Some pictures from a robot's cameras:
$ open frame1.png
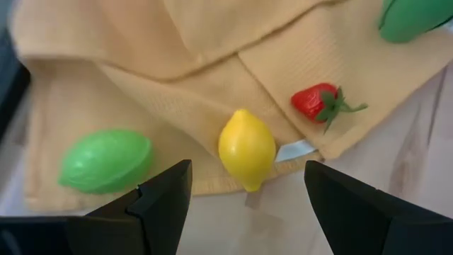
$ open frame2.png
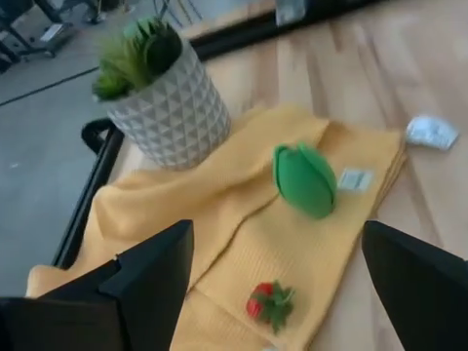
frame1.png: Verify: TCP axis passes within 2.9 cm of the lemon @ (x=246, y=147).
Yep
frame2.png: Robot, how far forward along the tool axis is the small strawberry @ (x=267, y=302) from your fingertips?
The along-axis distance from the fingertips to the small strawberry @ (x=267, y=302) works out to 10.8 cm.
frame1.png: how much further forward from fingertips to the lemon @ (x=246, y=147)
The forward offset of the lemon @ (x=246, y=147) from the gripper's fingertips along the gripper's pointing direction is 5.5 cm.
